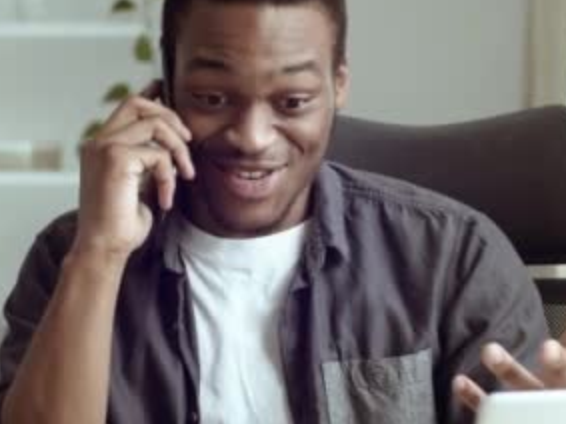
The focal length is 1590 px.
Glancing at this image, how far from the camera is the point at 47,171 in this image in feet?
15.1

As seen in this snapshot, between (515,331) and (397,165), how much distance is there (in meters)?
0.39

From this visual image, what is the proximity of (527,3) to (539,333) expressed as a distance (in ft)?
10.4

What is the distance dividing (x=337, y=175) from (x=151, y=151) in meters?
0.24

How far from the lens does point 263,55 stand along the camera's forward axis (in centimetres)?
129

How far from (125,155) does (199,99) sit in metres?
0.08

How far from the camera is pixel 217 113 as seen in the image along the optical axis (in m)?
1.31

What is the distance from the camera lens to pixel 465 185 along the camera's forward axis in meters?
1.72

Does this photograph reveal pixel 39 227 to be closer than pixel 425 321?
No

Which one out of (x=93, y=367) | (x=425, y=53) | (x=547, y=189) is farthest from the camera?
(x=425, y=53)

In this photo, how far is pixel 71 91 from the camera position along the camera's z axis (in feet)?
15.8

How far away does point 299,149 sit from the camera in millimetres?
1329

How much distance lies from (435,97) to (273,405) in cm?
321

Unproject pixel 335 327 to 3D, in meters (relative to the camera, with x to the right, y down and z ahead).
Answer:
(0.05, 0.10, 1.38)

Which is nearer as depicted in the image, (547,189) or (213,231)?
(213,231)

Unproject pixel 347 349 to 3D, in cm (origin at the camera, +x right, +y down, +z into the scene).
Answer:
(6, 12, 137)

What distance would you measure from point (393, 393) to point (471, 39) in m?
3.22

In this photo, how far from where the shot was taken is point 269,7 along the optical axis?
1.30 meters

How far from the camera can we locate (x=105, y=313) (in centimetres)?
128

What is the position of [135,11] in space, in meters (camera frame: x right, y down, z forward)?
(-0.43, -0.58, 4.62)

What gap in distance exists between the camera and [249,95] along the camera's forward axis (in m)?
1.29

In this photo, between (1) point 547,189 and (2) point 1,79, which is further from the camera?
(2) point 1,79

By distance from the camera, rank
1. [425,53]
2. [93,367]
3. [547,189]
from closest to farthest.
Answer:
1. [93,367]
2. [547,189]
3. [425,53]
